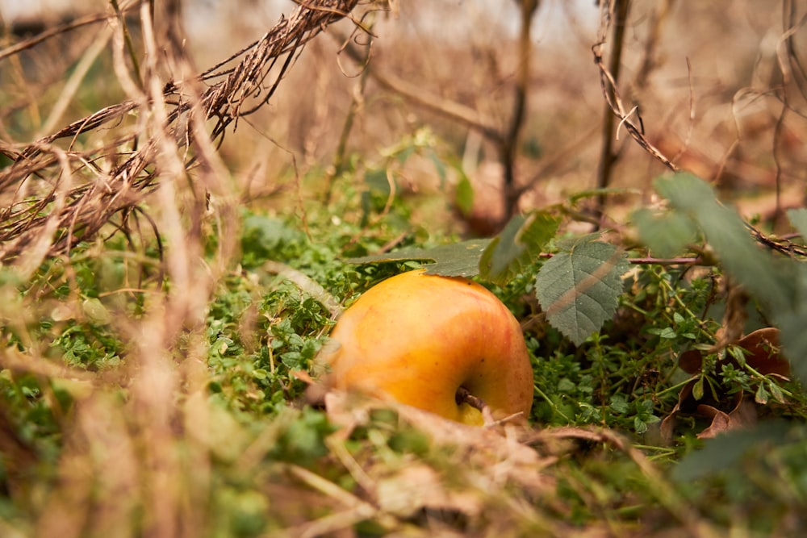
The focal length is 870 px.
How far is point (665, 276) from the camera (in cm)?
37.2
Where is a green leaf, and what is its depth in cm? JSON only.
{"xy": [439, 255], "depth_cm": 36.3}
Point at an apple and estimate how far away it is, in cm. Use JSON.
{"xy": [432, 348], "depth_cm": 30.8}
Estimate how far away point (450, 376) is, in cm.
31.2
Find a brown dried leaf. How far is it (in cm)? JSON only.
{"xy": [754, 354], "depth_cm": 33.1}
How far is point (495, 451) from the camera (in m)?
0.273
